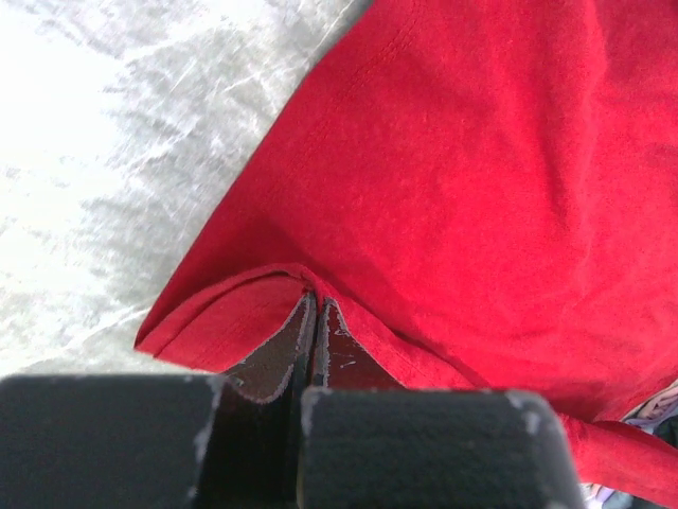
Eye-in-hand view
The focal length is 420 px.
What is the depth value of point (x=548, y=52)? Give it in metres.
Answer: 0.218
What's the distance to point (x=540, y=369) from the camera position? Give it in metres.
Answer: 0.399
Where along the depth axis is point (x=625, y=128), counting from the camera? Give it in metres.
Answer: 0.277
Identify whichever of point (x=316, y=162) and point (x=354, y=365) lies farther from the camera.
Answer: point (x=316, y=162)
